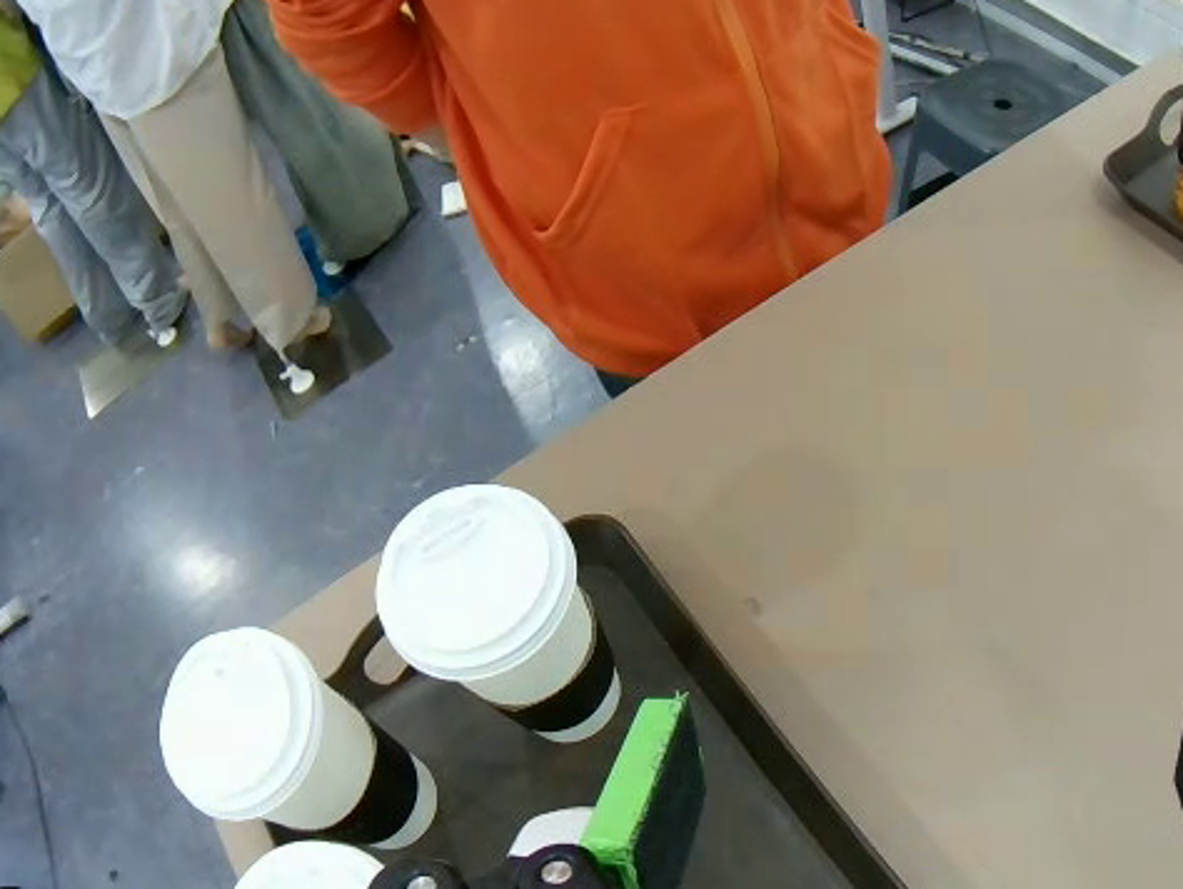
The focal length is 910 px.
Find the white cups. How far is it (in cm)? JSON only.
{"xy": [500, 605], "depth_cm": 36.5}
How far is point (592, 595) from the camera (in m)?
0.550
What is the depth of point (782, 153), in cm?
67.9
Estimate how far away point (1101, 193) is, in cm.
68.0
